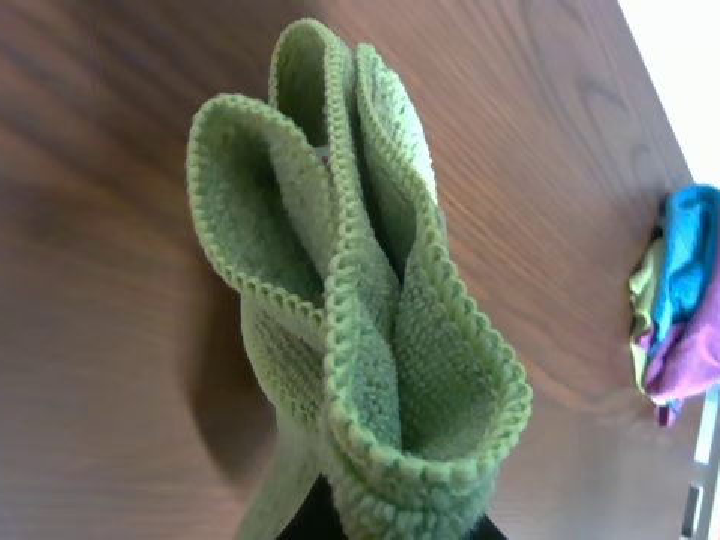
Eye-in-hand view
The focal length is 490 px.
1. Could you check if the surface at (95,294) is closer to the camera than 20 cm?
yes
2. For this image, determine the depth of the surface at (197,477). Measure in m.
around 0.19 m
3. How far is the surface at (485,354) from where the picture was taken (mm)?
around 78 mm
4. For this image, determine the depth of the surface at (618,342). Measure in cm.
around 48 cm
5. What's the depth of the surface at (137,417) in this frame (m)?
around 0.17 m
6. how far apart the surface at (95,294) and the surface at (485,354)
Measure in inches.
around 5 in
